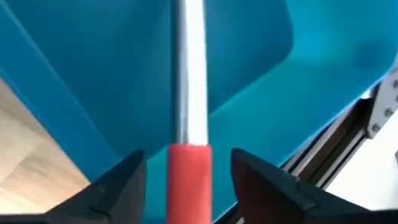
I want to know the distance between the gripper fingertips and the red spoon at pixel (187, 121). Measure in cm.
~2.1 cm.

